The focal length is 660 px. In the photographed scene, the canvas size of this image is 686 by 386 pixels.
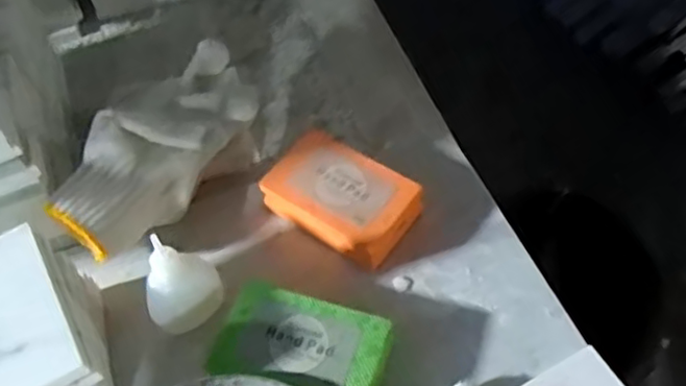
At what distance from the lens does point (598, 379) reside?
14.50 inches

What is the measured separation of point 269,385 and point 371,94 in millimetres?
260

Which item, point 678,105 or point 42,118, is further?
point 678,105

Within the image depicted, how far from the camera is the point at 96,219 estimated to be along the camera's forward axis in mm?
407

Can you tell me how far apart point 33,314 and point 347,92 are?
289 millimetres

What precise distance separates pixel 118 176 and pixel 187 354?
0.120 metres

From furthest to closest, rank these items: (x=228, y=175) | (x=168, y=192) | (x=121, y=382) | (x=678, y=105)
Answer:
(x=678, y=105)
(x=228, y=175)
(x=168, y=192)
(x=121, y=382)

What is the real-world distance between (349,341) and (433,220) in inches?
4.32

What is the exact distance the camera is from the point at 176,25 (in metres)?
0.573

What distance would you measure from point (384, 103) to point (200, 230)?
0.174 meters

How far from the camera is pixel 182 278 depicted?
365mm

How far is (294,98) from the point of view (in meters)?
0.520

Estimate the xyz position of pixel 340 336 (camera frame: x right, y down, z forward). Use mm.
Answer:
(-1, 81, 373)

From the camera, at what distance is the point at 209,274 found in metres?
0.390

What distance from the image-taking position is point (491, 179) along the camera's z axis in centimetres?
171.3

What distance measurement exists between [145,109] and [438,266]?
0.226m

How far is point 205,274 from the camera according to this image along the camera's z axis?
15.07 inches

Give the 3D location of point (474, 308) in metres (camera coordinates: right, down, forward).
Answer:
(0.081, 0.071, 0.405)

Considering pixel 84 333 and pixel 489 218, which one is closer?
pixel 84 333

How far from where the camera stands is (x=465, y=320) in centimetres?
40.2

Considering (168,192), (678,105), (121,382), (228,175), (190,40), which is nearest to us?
(121,382)

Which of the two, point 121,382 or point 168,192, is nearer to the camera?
point 121,382

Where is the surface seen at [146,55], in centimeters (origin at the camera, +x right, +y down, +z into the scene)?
(-16.7, -11.6, 55.9)
